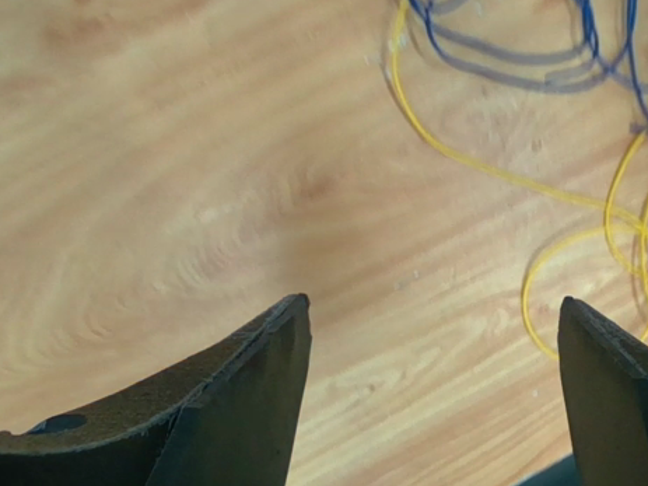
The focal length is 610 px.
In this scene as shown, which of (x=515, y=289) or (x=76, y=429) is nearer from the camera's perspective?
(x=76, y=429)

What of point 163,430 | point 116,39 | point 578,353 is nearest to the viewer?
point 163,430

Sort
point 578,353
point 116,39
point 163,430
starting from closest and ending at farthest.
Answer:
1. point 163,430
2. point 578,353
3. point 116,39

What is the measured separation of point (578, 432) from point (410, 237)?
0.16 m

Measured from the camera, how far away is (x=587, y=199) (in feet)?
0.87

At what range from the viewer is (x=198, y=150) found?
0.26 m

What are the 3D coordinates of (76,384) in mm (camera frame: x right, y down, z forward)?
(-102, 59, 277)

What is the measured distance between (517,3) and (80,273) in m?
0.22

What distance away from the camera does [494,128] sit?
10.25 inches

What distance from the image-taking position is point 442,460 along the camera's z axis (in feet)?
0.93

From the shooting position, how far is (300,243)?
0.880 feet

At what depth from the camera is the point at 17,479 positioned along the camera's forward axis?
5.1cm

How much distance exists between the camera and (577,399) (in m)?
0.12

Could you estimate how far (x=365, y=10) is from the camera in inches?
10.00

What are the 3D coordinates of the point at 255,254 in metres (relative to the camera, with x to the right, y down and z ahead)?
(-0.028, 0.005, 0.269)

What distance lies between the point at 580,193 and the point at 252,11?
163 millimetres

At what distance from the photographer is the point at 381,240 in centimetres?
26.8

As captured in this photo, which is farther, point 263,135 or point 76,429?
point 263,135

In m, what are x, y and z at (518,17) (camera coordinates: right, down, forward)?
(0.085, -0.099, 0.253)

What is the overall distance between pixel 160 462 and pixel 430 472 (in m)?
0.24

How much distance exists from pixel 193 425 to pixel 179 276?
0.19 meters

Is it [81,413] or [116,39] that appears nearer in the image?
[81,413]

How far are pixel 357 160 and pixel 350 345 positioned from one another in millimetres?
83
